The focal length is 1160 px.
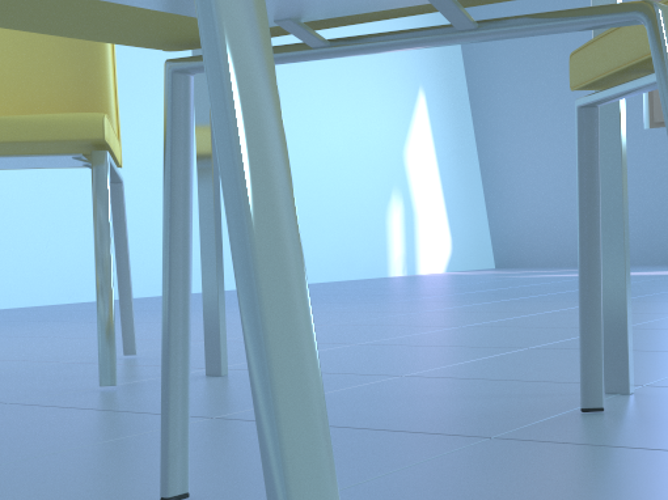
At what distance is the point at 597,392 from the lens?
1.21m

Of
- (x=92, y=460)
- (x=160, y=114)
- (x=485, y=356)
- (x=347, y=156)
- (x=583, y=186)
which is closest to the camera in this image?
(x=92, y=460)

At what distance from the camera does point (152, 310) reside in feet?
11.7

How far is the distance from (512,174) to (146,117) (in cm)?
256

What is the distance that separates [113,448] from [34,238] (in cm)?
316

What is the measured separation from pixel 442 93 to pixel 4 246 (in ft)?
9.86

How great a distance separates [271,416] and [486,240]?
625 centimetres

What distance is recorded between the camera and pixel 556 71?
6.29 metres

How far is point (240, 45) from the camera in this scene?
34cm

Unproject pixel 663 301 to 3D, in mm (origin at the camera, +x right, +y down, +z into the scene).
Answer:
(860, 135, 2989)

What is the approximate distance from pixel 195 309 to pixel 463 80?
11.4 feet

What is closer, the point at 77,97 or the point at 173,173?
the point at 173,173

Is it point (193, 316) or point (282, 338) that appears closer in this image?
point (282, 338)

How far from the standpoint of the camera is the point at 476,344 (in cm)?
202

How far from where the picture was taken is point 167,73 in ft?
2.80

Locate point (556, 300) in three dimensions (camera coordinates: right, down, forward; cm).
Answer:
(63, 14, 324)

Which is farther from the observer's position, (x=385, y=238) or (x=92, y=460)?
(x=385, y=238)

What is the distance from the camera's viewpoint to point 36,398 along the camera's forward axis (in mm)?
1547

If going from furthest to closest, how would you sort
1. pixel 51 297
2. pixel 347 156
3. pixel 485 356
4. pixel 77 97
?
pixel 347 156 → pixel 51 297 → pixel 77 97 → pixel 485 356

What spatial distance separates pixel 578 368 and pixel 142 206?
315cm

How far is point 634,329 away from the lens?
7.23ft

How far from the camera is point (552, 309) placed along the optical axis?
287 cm

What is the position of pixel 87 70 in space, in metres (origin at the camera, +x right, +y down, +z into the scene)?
(-0.41, -0.30, 1.98)
